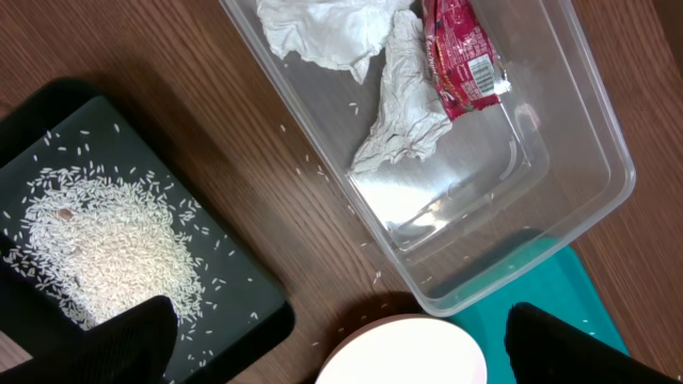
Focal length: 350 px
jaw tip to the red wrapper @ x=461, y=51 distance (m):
0.256
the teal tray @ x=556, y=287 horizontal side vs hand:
right
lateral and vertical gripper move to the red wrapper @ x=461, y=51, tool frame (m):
right 0.096; up 0.052
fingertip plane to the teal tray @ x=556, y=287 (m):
0.226
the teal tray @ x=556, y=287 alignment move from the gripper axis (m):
right 0.236; down 0.189
